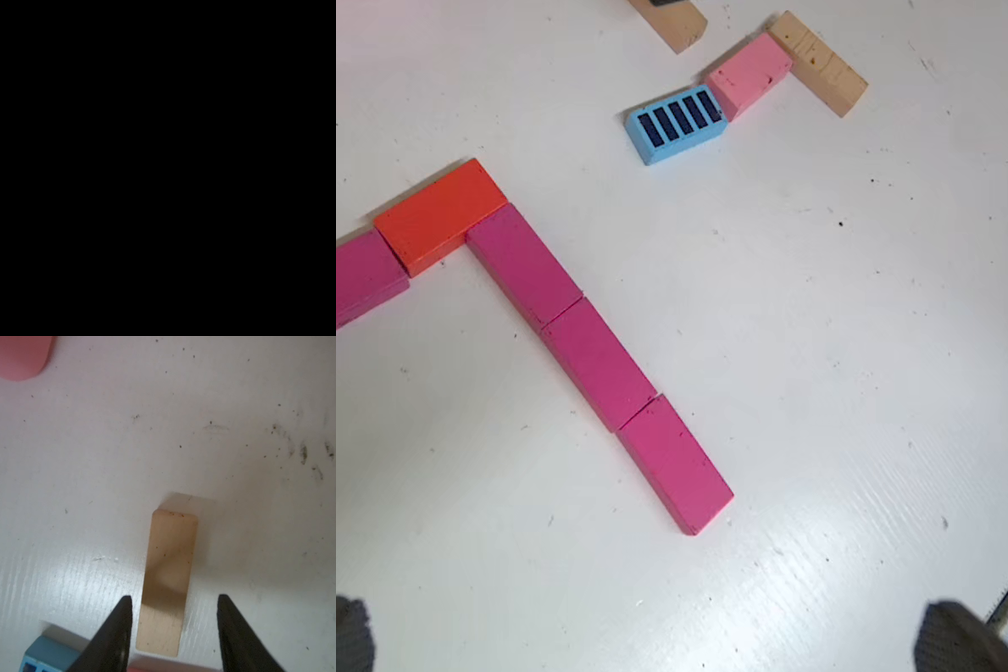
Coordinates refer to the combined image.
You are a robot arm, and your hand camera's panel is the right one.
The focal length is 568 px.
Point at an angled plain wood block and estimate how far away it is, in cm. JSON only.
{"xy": [818, 64], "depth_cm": 37.7}
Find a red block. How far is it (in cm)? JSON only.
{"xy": [440, 215], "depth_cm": 27.9}
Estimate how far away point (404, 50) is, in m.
0.314
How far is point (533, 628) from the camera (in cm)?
24.9
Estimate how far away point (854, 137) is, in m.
0.385
